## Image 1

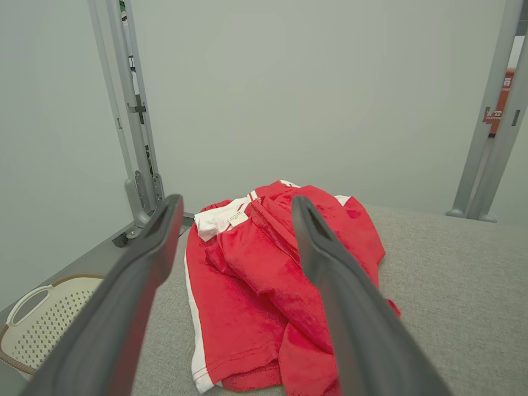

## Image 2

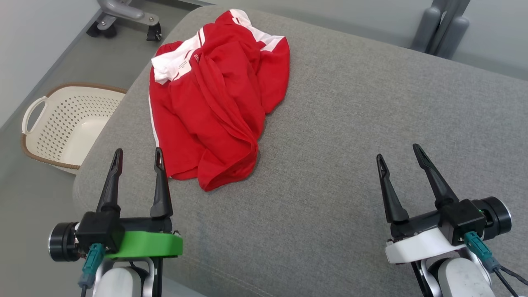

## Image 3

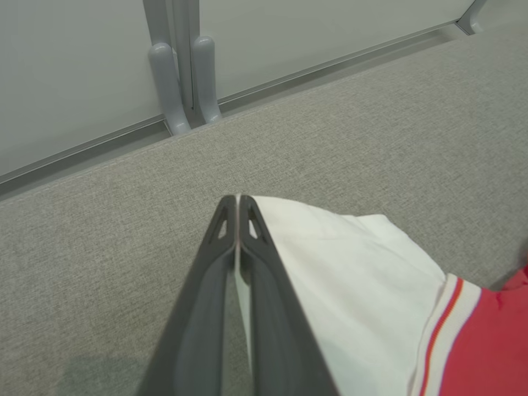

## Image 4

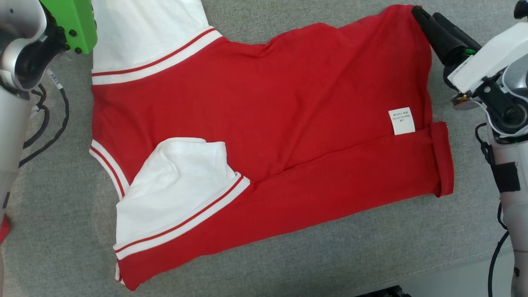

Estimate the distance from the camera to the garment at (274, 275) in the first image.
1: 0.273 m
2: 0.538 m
1
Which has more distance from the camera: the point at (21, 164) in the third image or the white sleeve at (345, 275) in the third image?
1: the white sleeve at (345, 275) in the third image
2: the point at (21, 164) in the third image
2
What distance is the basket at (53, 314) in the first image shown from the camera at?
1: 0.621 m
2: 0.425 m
1
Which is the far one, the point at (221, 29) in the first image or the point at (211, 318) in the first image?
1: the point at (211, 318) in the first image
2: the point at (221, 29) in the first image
2
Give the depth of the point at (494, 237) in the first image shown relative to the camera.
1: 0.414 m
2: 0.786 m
1
